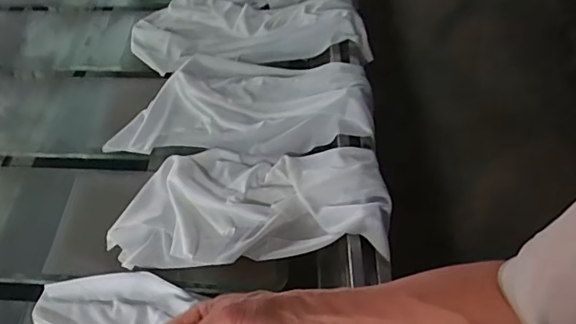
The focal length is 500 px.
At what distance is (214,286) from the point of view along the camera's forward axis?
0.648 meters

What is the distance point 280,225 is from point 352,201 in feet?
0.339

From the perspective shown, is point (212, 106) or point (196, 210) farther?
point (212, 106)

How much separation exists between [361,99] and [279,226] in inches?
10.13

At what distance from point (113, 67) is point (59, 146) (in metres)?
0.213

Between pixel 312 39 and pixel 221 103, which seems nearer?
pixel 221 103

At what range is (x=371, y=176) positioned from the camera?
732 millimetres

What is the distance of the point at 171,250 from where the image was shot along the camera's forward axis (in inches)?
26.08

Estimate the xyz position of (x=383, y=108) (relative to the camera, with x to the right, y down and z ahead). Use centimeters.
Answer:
(33.9, -19.2, 187.0)

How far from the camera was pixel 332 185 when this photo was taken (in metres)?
0.722

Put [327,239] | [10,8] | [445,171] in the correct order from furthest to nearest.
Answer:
[445,171] → [10,8] → [327,239]

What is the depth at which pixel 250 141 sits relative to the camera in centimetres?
81.3

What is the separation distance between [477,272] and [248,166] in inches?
15.52

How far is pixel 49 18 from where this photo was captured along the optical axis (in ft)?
3.356

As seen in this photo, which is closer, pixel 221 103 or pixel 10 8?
pixel 221 103

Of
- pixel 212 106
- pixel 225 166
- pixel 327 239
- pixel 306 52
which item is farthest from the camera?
pixel 306 52

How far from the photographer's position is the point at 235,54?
0.956 m

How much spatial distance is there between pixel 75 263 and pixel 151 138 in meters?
0.242

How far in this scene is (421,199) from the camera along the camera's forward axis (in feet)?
6.228

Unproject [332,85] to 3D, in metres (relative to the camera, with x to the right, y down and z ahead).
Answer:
(0.072, -0.127, 0.860)

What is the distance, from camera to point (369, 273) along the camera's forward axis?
66.3 centimetres

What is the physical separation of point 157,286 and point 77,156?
0.288 metres

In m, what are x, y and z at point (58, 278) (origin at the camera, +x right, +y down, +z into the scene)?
(-0.306, 0.155, 0.638)
